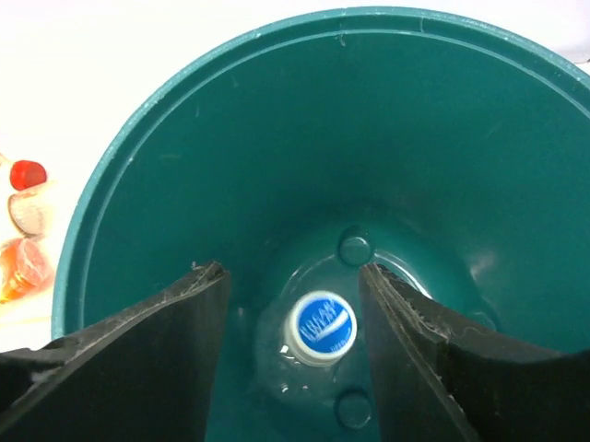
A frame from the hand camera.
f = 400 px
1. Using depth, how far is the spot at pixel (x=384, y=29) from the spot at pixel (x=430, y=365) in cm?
about 16.5 centimeters
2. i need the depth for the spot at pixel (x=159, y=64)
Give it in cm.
about 43.9 centimeters
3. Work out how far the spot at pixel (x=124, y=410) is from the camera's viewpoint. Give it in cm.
about 6.6 centimeters
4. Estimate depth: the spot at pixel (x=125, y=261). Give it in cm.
about 18.3 centimeters
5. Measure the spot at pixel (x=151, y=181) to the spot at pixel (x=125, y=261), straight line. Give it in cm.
about 3.8 centimeters
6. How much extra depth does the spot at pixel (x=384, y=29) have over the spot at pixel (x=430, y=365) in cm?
about 11.5 centimeters
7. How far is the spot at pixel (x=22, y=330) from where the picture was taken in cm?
about 39.8 centimeters
